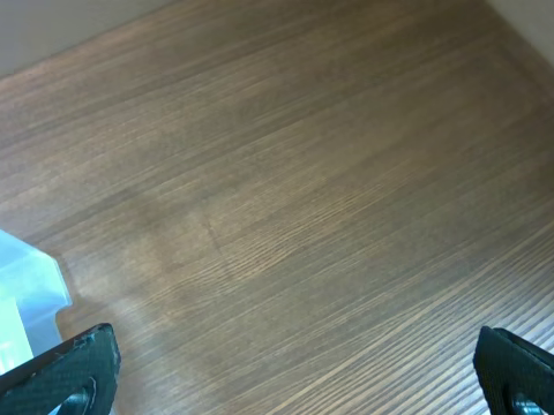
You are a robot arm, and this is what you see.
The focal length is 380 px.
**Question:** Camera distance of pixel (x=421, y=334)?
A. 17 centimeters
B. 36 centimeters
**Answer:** B. 36 centimeters

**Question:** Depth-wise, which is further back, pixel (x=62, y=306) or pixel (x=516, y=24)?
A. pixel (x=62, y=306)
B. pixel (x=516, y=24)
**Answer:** B. pixel (x=516, y=24)

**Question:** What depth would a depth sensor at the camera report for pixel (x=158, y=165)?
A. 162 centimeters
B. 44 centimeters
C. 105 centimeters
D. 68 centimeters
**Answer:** B. 44 centimeters

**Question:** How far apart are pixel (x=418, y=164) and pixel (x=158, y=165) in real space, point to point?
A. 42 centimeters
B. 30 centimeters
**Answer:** B. 30 centimeters

